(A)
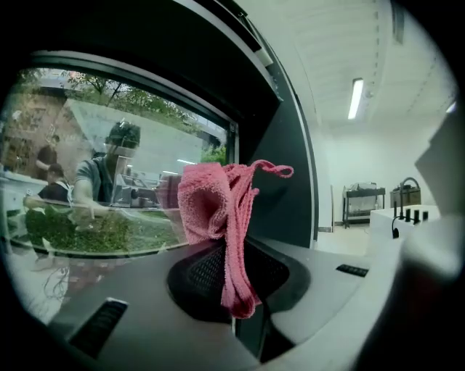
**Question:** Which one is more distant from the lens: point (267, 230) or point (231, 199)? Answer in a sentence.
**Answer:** Of point (267, 230) and point (231, 199), the one with the larger depth is point (267, 230).

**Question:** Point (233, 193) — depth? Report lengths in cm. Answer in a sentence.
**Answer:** In camera coordinates, point (233, 193) has a depth of 9.9 centimetres.

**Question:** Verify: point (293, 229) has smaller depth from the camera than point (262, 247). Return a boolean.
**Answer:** false

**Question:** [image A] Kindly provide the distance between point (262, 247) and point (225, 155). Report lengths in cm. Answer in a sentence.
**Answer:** The 3D distance between point (262, 247) and point (225, 155) comes to 13.0 centimetres.

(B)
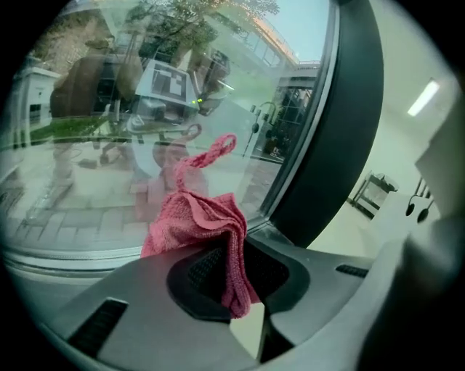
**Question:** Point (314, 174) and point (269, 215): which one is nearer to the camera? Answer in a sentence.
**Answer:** Between point (314, 174) and point (269, 215), the one closer to the camera is point (314, 174).

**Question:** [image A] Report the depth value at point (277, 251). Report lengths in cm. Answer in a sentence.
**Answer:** From where the picture was taken, point (277, 251) is about 6.4 centimetres away.

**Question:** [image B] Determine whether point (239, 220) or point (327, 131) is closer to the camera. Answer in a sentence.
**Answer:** In the comparison between point (239, 220) and point (327, 131), the closer to the camera is point (239, 220).

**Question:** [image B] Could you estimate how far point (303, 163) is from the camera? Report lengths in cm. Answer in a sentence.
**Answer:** Judging by eye, point (303, 163) is 17.6 centimetres from the camera.

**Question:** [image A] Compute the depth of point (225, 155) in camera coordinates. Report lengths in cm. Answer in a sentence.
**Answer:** The depth of point (225, 155) is 16.2 centimetres.

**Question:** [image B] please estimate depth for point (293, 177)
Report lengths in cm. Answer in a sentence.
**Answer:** Along the camera's viewing axis, point (293, 177) is 19.0 centimetres out.

